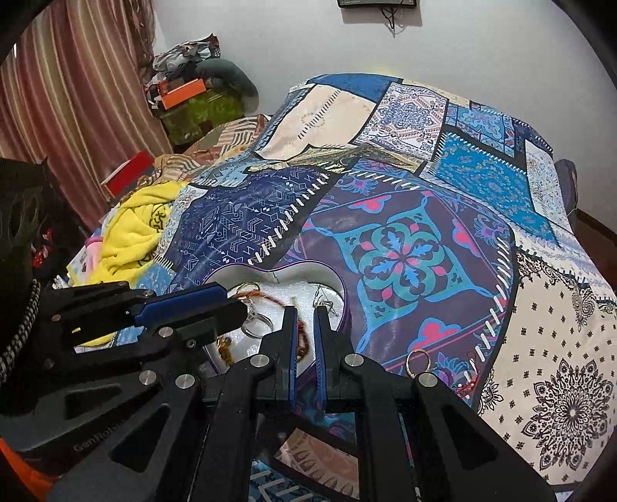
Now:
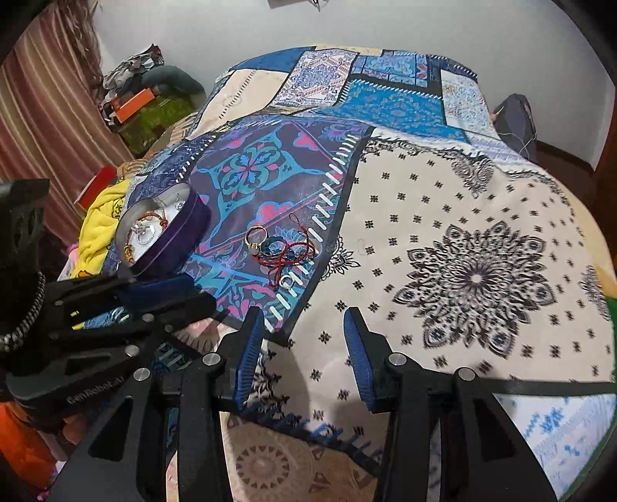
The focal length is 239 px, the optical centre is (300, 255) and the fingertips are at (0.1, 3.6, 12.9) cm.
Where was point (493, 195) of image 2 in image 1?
[591, 333]
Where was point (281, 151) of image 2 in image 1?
[444, 247]
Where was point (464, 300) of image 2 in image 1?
[565, 431]
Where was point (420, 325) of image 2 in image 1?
[539, 454]
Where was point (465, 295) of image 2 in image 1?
[566, 427]
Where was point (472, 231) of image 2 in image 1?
[574, 366]
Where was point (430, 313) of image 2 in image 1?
[545, 443]
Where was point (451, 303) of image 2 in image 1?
[557, 434]
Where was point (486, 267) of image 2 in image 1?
[579, 403]
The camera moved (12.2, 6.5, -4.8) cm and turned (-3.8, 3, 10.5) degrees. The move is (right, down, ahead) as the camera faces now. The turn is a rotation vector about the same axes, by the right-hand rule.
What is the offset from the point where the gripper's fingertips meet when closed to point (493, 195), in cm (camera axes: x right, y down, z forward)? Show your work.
Match in image 1: (591, 333)
Lens distortion: too large to triangulate
Depth ≈ 14.3 cm
Right of the camera ≈ 15.7 cm
Down from the camera ≈ -4.9 cm
Offset = (right, down, depth) − fingertips = (15.7, -4.9, 14.3) − (0.1, 3.6, 12.9) = (15.6, -8.5, 1.4) cm
Between the fingers? no
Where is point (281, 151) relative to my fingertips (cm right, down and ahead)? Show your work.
Match in image 1: (444, 247)
Lens distortion: too large to triangulate
Depth ≈ 22.3 cm
Right of the camera ≈ -2.0 cm
Down from the camera ≈ -10.5 cm
Offset = (right, down, depth) − fingertips = (-2.0, -10.5, 22.3) − (0.1, 3.6, 12.9) = (-2.1, -14.1, 9.4) cm
Between the fingers? no
